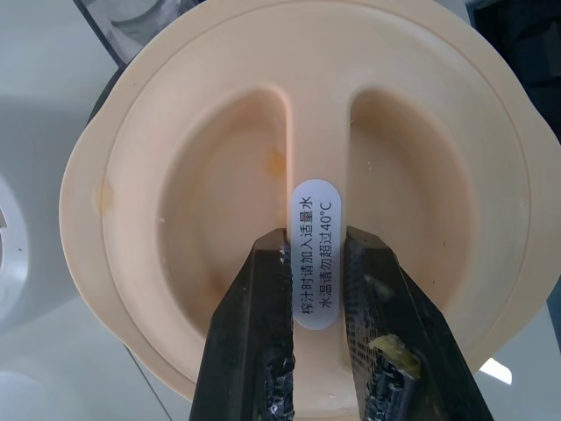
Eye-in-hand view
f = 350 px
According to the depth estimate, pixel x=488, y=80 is 94mm from the camera.
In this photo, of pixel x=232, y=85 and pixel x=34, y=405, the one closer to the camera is pixel x=232, y=85.
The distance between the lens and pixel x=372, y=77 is 92mm.
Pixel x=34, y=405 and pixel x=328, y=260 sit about 367mm from each other.
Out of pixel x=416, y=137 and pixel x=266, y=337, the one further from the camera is pixel x=416, y=137.
